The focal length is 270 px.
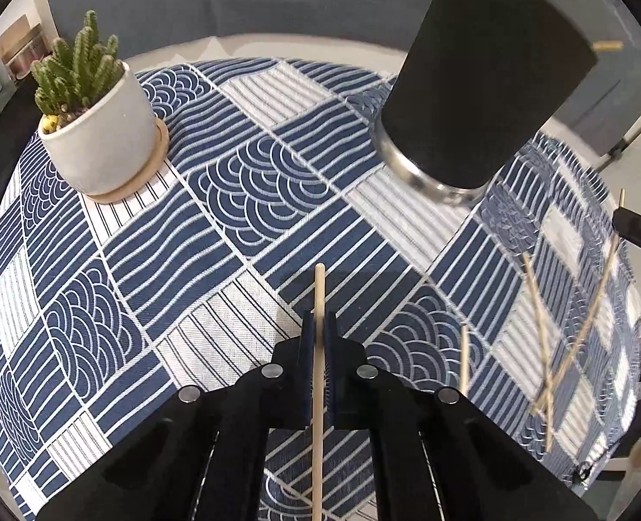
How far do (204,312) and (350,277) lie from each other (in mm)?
83

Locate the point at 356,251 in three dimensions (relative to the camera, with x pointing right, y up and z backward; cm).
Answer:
(2.1, 0.5, -15.6)

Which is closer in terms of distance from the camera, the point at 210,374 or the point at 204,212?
the point at 210,374

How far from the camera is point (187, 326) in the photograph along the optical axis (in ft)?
0.41

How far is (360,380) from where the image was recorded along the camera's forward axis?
3.01 inches

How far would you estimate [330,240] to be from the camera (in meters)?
0.15

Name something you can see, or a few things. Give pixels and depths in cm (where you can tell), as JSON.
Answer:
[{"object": "potted cactus", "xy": [94, 116]}, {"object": "blue patterned tablecloth", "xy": [232, 181], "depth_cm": 15.8}, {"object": "black holder", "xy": [485, 82], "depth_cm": 9.5}]

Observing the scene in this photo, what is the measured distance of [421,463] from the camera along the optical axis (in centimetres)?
4.3

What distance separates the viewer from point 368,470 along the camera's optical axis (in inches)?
4.45

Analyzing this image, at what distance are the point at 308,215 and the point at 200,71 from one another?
7.51 inches

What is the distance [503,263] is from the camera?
0.570 feet

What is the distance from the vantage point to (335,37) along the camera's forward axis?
241 mm

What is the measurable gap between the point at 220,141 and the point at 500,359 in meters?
0.26

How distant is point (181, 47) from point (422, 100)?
306mm

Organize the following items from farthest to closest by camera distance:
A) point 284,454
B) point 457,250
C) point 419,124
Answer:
point 457,250
point 419,124
point 284,454

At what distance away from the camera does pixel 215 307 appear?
132 millimetres

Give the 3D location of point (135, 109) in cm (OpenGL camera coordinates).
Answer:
(-10.8, 8.8, -10.8)
